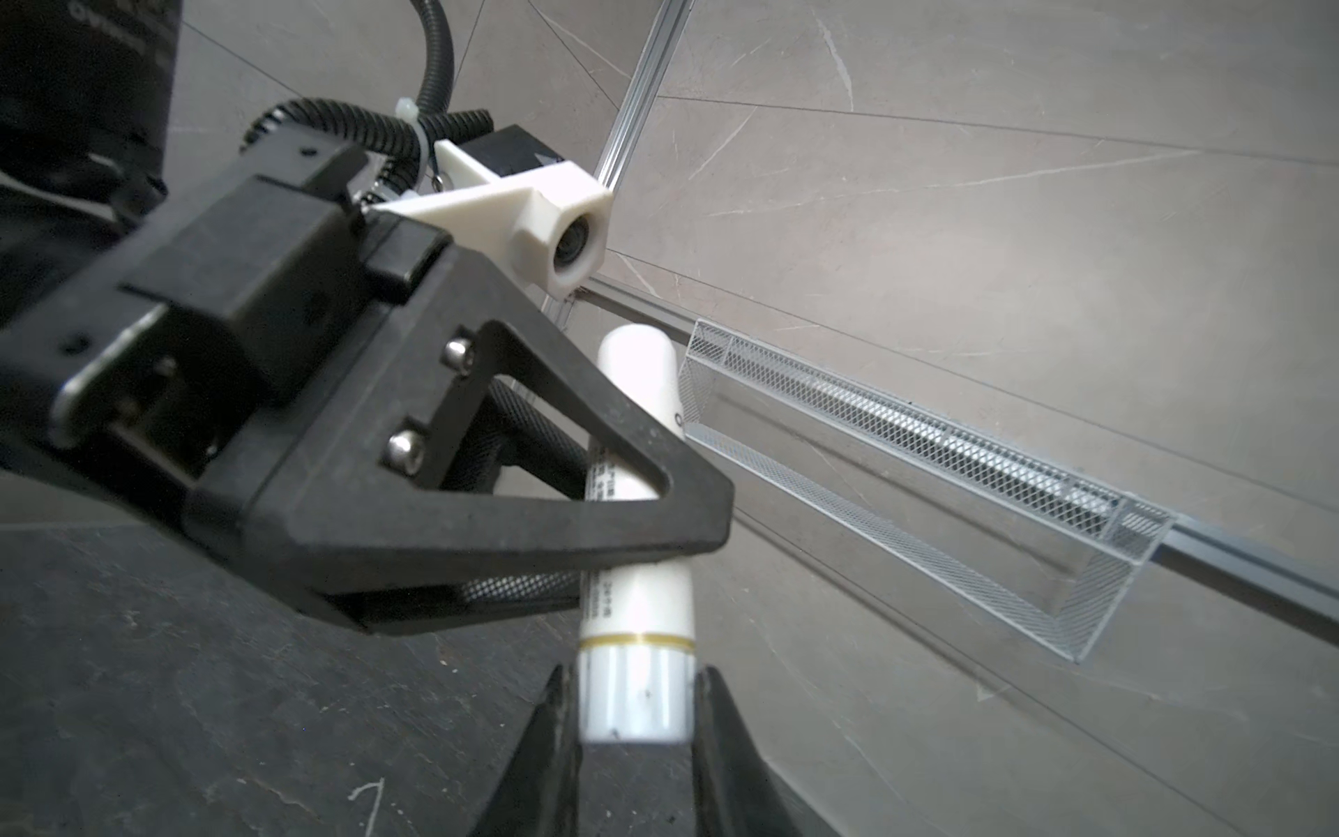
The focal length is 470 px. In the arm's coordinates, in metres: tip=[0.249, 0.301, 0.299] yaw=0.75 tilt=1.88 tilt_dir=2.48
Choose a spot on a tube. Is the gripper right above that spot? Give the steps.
Tube: pixel (637, 602)
Going straight down, the gripper lands at: (634, 687)
Error right in the image ≈ -0.007 m
Error up in the image ≈ 0.000 m
Image right, in the arm's axes = (cos(yaw), sin(yaw)) = (cos(0.75), sin(0.75)) = (0.732, 0.682)
Image up, in the arm's axes = (-sin(yaw), cos(yaw)) = (-0.682, 0.732)
Move = error right × image right + error up × image up = -0.007 × (0.732, 0.682) + 0.000 × (-0.682, 0.732) = (-0.005, -0.005) m
Goal = tip + move = (0.249, 0.301) + (-0.005, -0.005) = (0.244, 0.296) m
Distance to move = √((-0.005)² + (-0.005)²) = 0.007 m
Lined up (within 0.02 m)? 0.007 < 0.02, so yes
